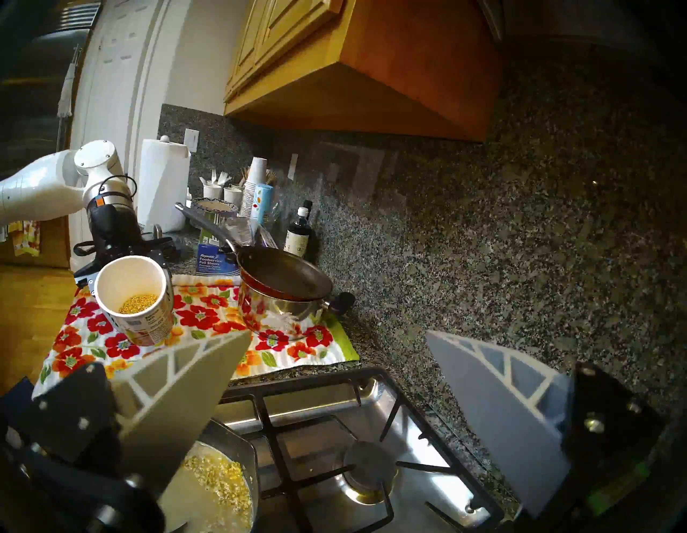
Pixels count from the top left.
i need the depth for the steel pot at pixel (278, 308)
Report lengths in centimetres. Maybe 48.8 centimetres.
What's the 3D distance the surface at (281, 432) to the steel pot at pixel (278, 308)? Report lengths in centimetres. Looks like 21.7 centimetres.
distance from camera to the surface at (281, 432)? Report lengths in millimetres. 323 millimetres or so.
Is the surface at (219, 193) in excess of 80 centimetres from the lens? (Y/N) Y.
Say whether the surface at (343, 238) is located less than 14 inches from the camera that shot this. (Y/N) N.
